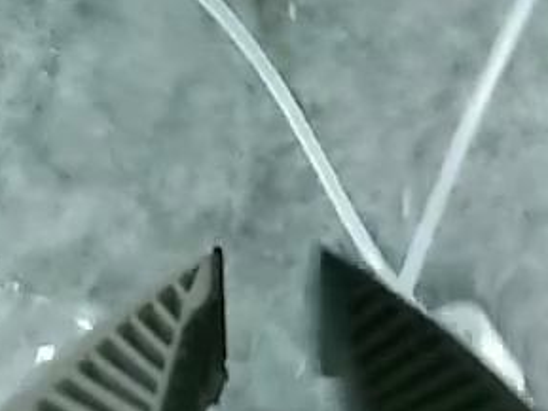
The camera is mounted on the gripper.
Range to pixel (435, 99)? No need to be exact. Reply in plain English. Pixel (435, 99) sits about 6 inches away.
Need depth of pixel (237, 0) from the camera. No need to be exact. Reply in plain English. The depth is 6 inches.
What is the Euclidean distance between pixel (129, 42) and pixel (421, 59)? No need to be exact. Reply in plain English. Best guess: 2 inches.
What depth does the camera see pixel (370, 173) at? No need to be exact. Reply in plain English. Estimated at 7 inches.
